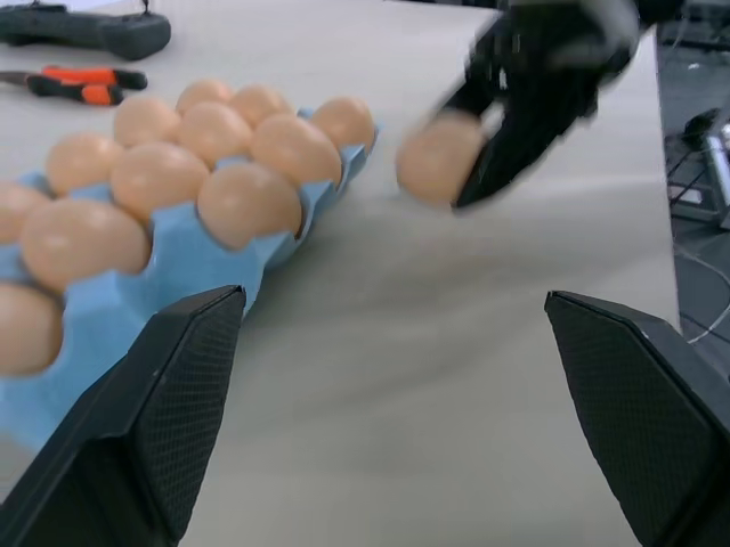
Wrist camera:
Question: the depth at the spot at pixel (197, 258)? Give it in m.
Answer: It's about 0.191 m away.

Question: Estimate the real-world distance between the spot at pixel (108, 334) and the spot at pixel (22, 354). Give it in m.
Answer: Roughly 0.031 m.

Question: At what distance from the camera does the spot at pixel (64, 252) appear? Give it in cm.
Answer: The depth is 17.1 cm.

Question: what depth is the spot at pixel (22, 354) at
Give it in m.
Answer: The depth is 0.158 m.

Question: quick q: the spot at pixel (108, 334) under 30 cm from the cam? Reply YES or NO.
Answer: YES.

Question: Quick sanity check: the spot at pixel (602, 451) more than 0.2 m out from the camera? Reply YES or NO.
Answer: NO.

